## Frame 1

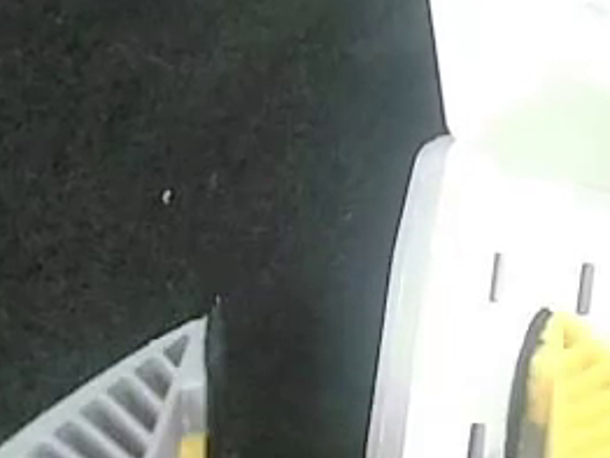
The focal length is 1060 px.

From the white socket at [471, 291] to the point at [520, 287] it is 0.006 meters.
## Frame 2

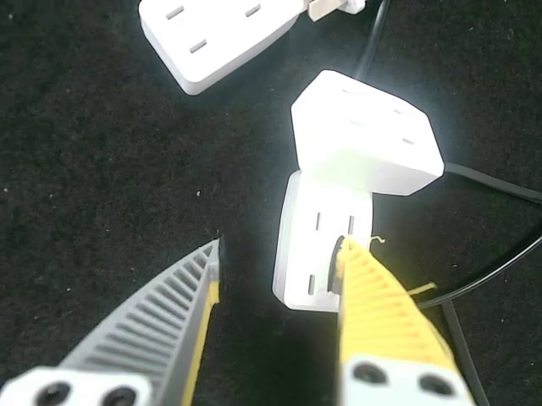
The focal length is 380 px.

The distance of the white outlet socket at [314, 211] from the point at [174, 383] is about 0.072 meters.
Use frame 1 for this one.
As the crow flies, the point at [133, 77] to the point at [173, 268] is 0.027 meters.
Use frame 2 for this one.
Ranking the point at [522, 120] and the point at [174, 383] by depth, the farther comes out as the point at [522, 120].
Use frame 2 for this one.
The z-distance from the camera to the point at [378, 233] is 0.157 meters.
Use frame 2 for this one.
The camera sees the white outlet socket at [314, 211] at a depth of 0.132 meters.
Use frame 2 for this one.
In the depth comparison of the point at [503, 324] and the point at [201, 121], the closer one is the point at [201, 121].
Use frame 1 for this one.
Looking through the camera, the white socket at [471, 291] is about 0.133 meters away.
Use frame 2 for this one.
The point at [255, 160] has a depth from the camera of 0.149 meters.
